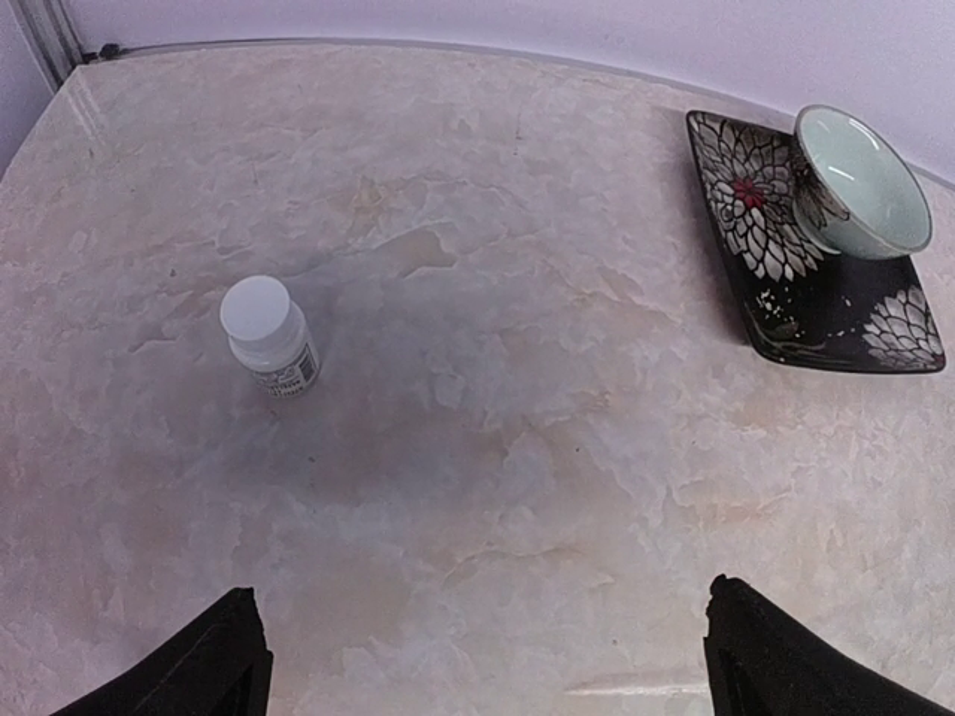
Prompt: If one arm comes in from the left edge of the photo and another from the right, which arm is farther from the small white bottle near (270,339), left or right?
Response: Right.

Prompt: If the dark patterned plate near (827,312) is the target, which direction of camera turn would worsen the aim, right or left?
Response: Left.

